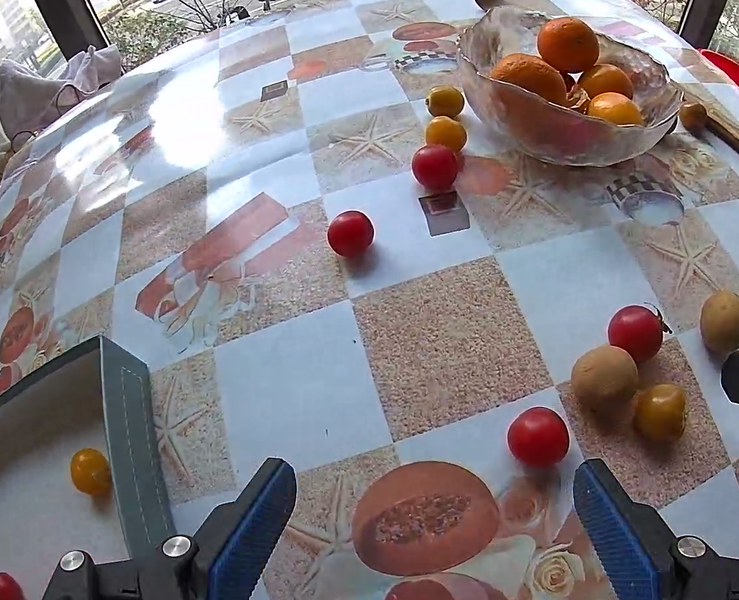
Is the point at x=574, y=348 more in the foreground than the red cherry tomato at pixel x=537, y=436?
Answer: no
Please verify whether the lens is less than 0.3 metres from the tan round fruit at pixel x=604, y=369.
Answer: yes
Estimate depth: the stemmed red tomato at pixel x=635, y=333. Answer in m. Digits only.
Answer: 0.128
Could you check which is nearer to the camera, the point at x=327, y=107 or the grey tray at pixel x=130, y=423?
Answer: grey tray at pixel x=130, y=423
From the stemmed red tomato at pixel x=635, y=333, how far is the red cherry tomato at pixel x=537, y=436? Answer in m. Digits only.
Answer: 0.057
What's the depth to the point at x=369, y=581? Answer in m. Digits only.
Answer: 0.119
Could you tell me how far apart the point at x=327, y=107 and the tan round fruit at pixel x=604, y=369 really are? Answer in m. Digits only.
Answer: 0.223
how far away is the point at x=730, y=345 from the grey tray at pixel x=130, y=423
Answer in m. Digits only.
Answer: 0.257
